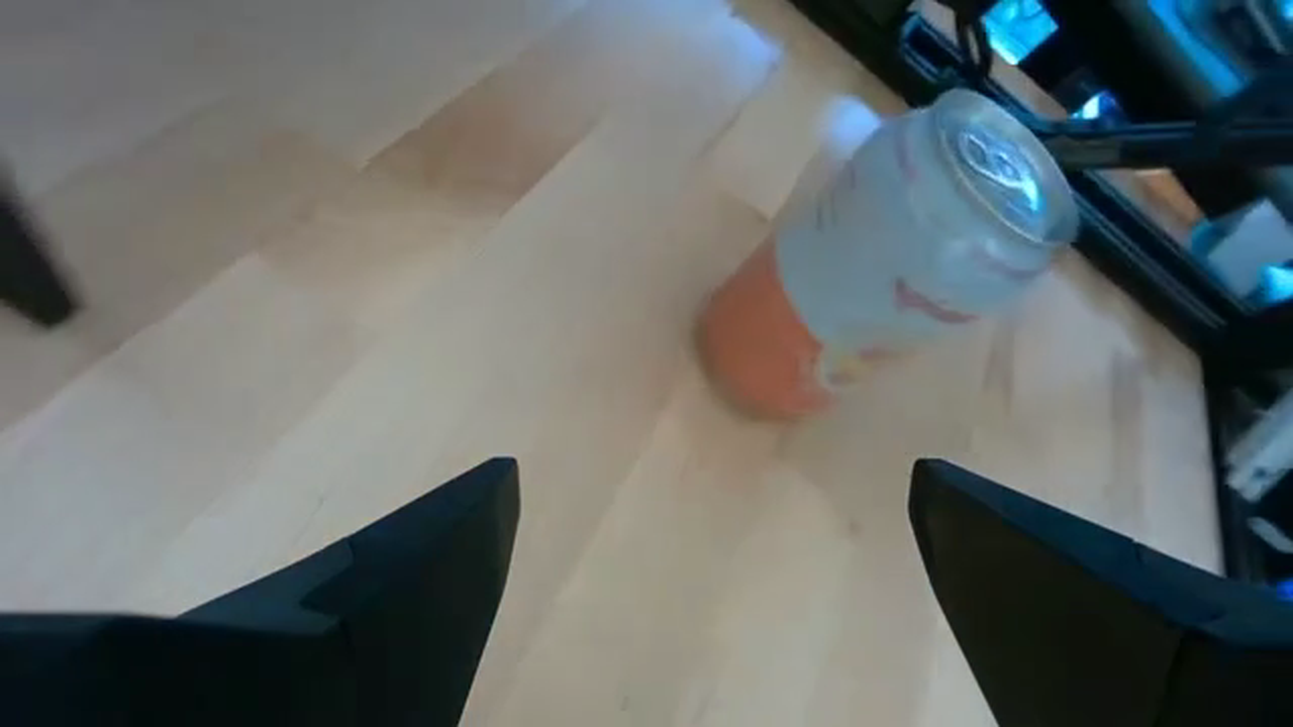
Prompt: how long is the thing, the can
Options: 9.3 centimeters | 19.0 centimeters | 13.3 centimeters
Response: 13.3 centimeters

